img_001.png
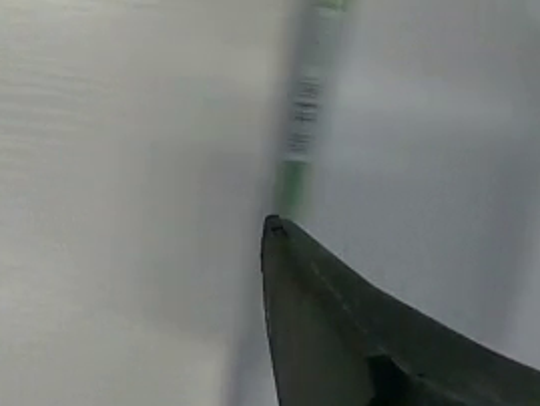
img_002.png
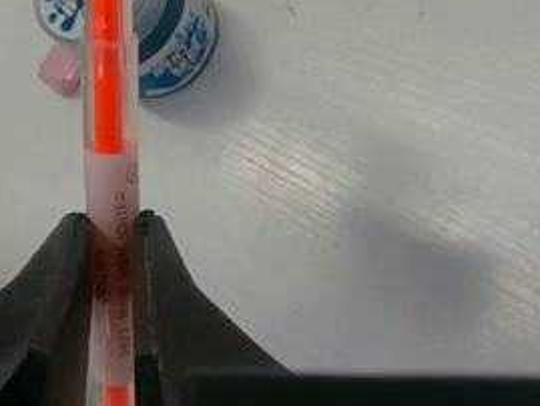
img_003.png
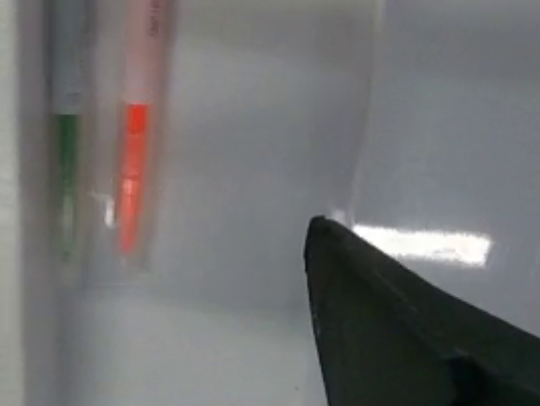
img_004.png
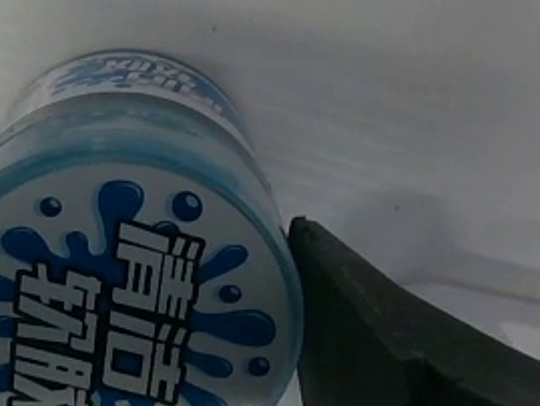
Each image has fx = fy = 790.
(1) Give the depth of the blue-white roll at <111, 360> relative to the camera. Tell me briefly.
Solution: 12.9 cm from the camera.
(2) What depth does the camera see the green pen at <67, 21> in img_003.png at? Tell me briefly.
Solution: 19.6 cm from the camera.
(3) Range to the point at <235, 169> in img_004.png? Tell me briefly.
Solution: 12.9 cm.
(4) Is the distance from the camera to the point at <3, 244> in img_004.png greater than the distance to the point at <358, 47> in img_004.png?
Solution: no
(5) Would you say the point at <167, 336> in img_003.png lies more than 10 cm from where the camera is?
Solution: yes
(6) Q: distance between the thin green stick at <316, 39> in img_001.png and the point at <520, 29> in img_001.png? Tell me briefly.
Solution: The distance is about 6.2 cm.
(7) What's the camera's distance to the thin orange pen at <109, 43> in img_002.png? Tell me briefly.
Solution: Estimated at 13.6 cm.
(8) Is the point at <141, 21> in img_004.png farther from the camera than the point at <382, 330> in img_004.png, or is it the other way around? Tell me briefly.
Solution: My answer is the point at <141, 21> in img_004.png.
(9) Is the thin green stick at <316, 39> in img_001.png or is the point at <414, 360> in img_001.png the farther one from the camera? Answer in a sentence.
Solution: The more distant is the thin green stick at <316, 39> in img_001.png.
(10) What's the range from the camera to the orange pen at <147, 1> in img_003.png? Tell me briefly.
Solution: 19.7 cm or so.
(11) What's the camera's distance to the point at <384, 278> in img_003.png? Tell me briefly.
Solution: The point at <384, 278> in img_003.png sits about 11.3 cm away.
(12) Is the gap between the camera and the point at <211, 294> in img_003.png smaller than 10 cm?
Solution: no
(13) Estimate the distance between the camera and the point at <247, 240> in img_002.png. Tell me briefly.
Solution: It's about 36.0 cm away.
